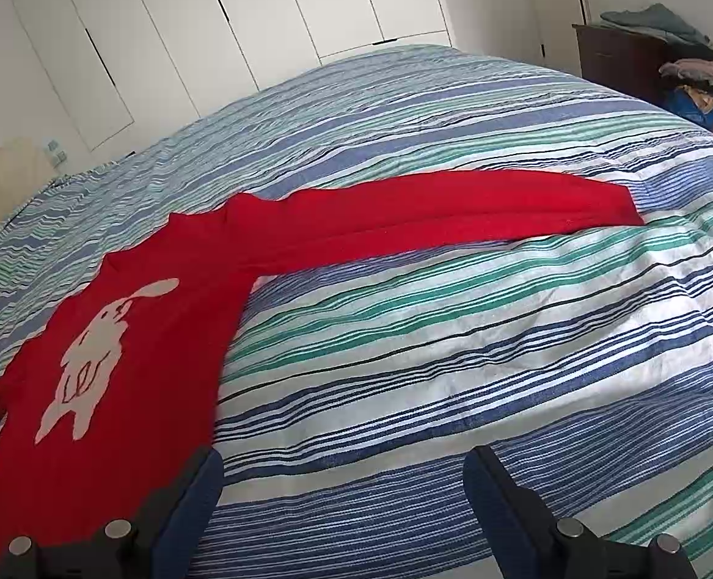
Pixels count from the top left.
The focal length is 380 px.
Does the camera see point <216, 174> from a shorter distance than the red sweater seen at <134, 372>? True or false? false
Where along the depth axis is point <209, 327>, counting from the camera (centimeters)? 29.0 cm
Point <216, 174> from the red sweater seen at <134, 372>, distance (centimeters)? 45.7 cm
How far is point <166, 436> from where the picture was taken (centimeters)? 21.0 cm
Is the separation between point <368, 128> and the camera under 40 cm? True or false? false
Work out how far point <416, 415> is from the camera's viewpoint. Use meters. 0.177 m
